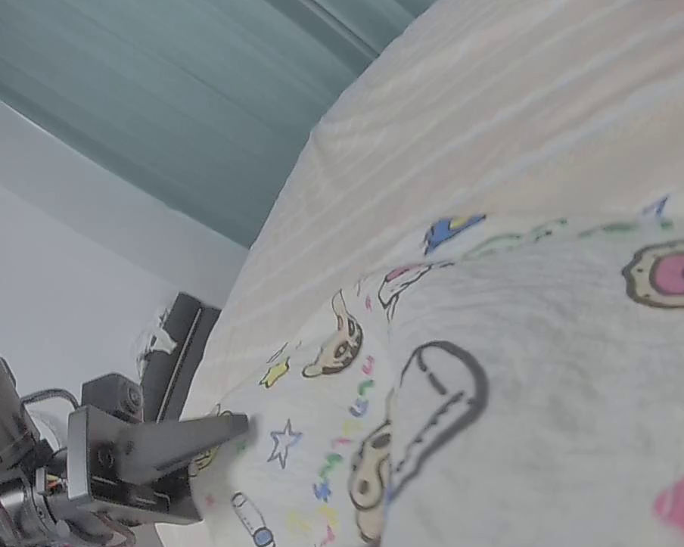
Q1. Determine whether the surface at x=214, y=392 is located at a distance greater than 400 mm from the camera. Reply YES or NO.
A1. YES

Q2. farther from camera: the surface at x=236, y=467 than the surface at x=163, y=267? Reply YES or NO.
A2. NO

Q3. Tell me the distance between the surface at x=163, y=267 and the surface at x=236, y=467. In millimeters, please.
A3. 2459 mm

